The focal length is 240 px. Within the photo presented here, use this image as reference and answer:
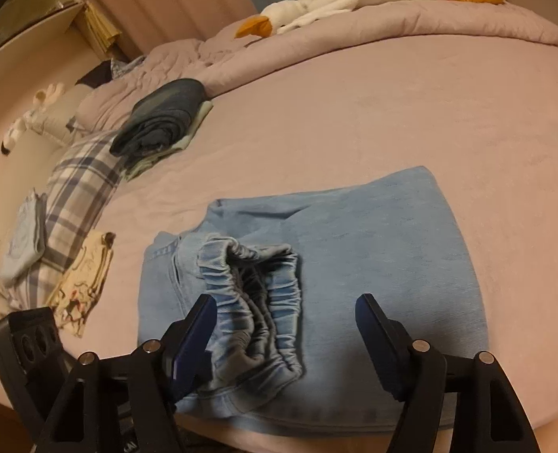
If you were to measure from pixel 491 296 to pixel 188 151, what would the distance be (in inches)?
20.01

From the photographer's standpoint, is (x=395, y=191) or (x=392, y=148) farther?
(x=392, y=148)

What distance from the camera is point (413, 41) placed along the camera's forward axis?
1.181 feet

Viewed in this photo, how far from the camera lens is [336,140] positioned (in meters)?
0.268

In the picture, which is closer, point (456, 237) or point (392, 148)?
point (456, 237)

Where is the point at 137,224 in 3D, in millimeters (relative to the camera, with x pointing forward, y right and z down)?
(386, -252, -5)

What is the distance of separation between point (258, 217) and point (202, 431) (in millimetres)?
206

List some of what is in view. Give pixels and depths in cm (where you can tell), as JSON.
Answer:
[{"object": "plaid pillow", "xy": [78, 192]}, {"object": "patterned garment", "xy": [83, 279], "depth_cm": 33.7}, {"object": "elastic waistband", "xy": [257, 302], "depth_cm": 15.9}]

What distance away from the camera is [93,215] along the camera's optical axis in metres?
0.527

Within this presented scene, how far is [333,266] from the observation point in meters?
0.166

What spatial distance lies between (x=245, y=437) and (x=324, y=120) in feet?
1.182

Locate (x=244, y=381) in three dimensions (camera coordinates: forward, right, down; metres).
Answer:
(0.132, -0.023, 0.098)

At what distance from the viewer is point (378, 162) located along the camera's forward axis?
0.222 meters

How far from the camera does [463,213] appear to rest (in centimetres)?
15.2

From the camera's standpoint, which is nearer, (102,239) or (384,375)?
(384,375)

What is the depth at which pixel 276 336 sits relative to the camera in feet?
0.491

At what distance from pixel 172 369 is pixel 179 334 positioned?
18 millimetres

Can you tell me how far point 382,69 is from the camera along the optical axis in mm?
331
